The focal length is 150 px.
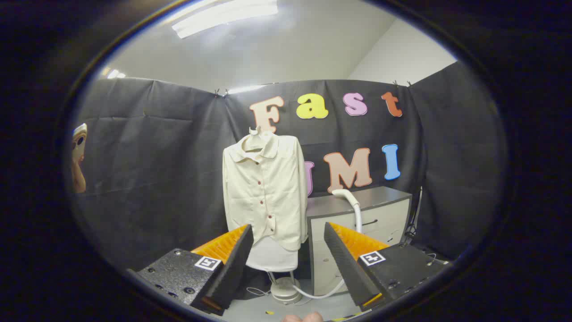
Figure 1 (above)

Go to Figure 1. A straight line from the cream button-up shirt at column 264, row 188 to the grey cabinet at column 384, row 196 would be 62.1 centimeters long.
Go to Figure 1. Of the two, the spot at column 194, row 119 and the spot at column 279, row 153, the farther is the spot at column 194, row 119.
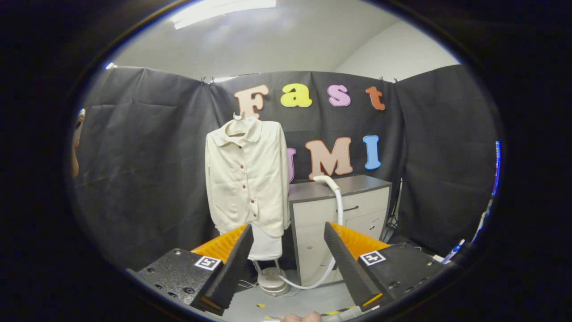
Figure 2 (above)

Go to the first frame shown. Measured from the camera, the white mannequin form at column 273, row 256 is 65.9 centimeters away.
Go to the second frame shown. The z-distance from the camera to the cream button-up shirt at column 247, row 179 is 66.3 centimeters.
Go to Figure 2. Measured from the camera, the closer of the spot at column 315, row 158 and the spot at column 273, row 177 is the spot at column 273, row 177.
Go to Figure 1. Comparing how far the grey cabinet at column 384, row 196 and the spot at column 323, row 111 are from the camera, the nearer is the grey cabinet at column 384, row 196.
